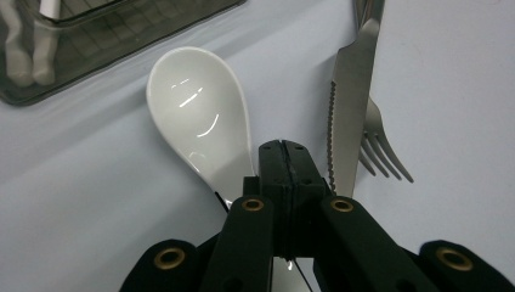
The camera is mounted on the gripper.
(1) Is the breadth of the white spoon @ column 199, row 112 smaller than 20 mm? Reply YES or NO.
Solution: NO.
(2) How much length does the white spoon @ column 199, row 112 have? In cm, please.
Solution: Roughly 6.3 cm.
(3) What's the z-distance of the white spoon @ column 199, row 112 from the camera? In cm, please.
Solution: Estimated at 13.0 cm.
